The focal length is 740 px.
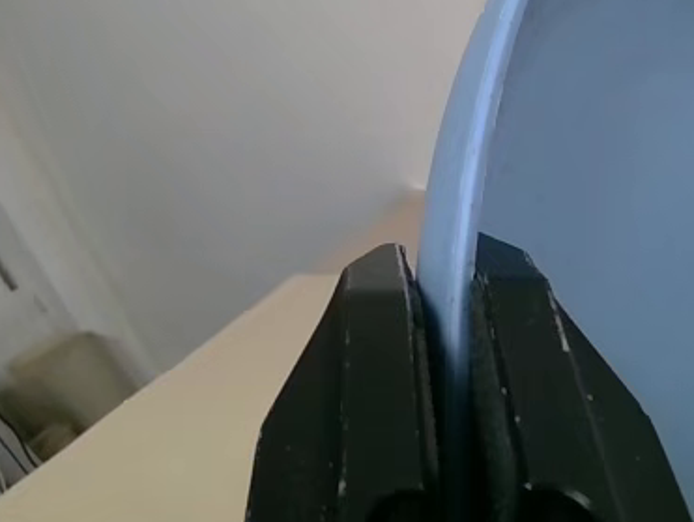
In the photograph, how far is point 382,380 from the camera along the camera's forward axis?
0.066 m

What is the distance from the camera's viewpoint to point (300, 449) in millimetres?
64

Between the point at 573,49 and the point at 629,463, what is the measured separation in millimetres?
84

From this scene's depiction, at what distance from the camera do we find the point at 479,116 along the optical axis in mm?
77

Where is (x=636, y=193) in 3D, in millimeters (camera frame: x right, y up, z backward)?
(56, 13, -140)

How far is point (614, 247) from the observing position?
136 mm

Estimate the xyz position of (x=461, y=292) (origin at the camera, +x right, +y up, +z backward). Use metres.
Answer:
(0.012, -0.003, -0.076)

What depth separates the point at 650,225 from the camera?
143mm

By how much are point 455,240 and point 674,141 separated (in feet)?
0.304

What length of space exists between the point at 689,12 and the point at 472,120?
9.6 cm

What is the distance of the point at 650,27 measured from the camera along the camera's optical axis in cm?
14.0

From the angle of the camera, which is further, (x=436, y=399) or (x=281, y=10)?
(x=281, y=10)

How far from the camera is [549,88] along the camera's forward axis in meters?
0.123

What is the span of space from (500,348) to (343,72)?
2.614ft

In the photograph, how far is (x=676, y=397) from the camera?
0.146m

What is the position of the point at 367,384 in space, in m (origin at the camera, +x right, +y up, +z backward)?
(0.002, -0.011, -0.066)

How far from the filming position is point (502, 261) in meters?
0.080

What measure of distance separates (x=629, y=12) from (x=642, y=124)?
0.022 meters
